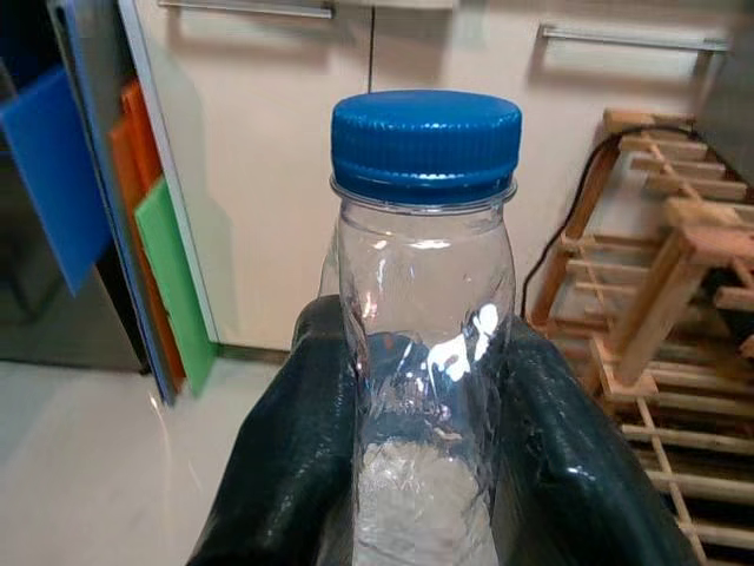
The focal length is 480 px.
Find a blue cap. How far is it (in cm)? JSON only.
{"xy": [407, 146], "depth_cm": 6.1}
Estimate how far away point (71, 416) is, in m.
0.860
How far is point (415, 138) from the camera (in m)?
0.061
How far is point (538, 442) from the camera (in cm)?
6.0
